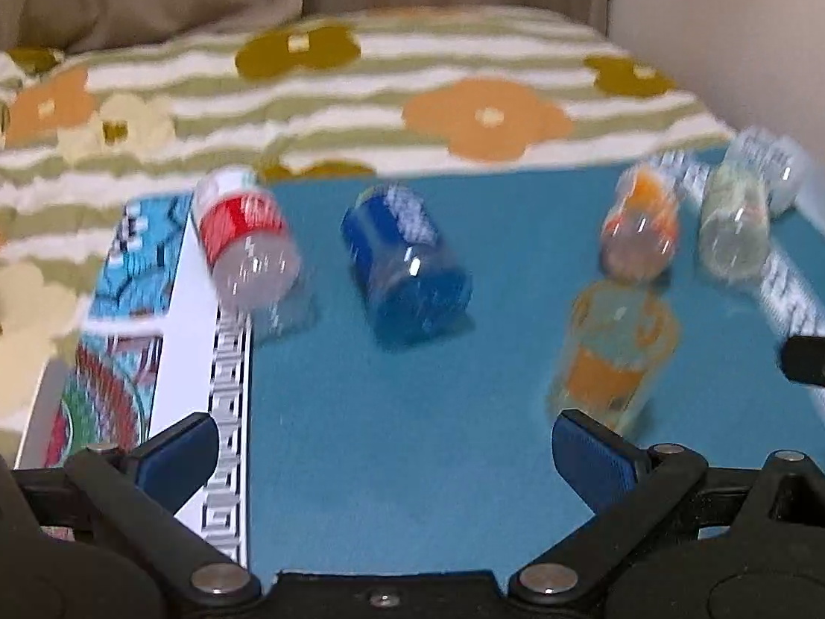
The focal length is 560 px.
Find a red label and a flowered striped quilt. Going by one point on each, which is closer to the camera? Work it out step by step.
Red label: at (245, 214), depth ≈ 35.9 cm
Flowered striped quilt: at (38, 146), depth ≈ 91.7 cm
Compare the depths: 35.9 < 91.7
Closer to the camera: red label
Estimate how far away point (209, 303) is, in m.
0.384
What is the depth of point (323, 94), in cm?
96.7
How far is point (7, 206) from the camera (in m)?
0.795
